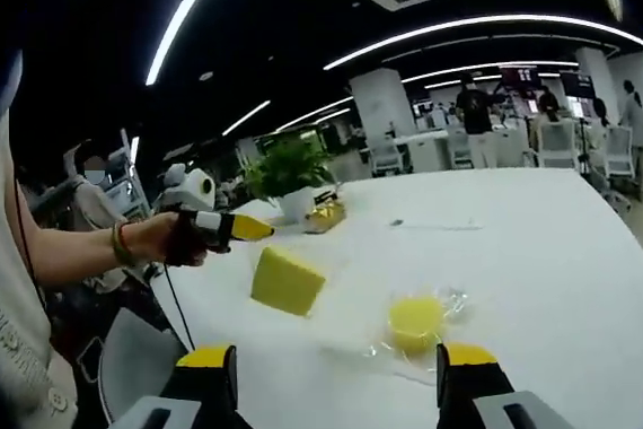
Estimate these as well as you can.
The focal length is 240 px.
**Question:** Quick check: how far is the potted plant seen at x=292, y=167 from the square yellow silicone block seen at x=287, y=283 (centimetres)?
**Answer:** Approximately 69.0 cm.

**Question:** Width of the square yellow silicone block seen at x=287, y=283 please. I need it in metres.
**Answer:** About 0.080 m.

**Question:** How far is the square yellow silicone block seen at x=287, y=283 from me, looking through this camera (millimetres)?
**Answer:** Close to 278 mm.

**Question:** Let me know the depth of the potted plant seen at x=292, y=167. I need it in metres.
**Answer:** It's roughly 0.869 m from the lens.

